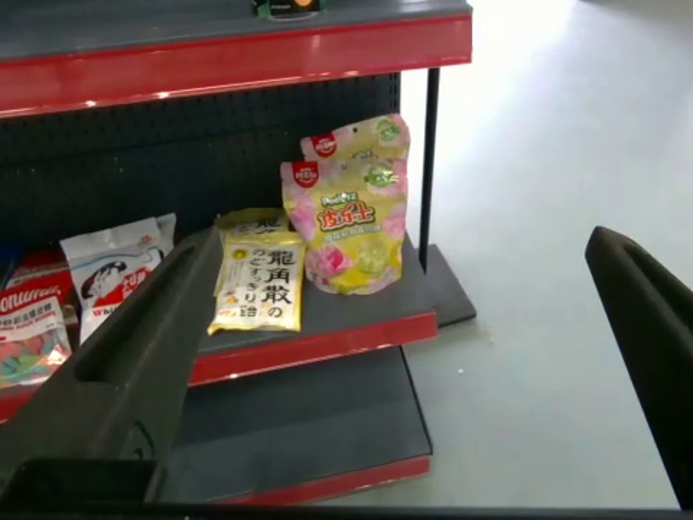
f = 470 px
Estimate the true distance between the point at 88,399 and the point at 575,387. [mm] 1286
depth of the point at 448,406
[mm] 1136
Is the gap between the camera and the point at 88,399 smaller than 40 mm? nope
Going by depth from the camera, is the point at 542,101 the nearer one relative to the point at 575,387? nope
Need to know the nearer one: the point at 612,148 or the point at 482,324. point at 482,324
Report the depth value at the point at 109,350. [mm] 84
